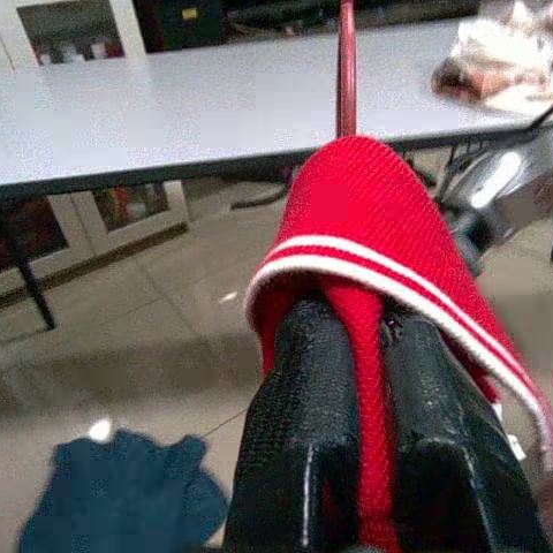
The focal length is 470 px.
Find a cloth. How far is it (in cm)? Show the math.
Position in the image: (128, 494)
Opposite edges: (45, 491), (220, 491)
Size in pixels = 220 - 45 = 175 px
Physical size: about 34.3 cm
Distance from the camera = focal length * physical size / size in pixels = 470 * 34.3 / 175 = 92.1 cm
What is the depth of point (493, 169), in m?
0.350
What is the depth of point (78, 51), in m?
1.263
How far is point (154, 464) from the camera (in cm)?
94.3
